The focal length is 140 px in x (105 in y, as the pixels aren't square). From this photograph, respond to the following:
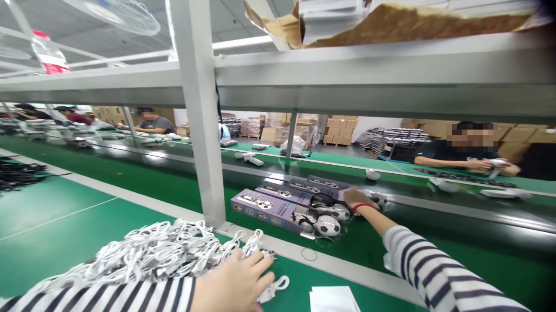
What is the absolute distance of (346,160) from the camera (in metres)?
1.174

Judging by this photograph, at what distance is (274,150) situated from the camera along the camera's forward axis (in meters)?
1.350

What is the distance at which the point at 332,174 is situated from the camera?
0.911 meters

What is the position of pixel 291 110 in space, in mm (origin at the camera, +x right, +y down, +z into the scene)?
(96, -426, 961)

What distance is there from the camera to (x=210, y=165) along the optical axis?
0.286m

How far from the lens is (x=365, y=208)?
0.355 metres

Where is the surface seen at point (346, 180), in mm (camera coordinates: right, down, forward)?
(421, 197, 832)

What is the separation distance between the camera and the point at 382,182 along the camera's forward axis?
2.591 ft

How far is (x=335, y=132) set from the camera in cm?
532.8

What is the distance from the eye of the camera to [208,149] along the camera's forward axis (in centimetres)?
27.2

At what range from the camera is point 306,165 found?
1104mm

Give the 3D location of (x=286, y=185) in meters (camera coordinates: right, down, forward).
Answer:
(0.036, 0.155, 0.536)

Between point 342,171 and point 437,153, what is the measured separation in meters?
1.053
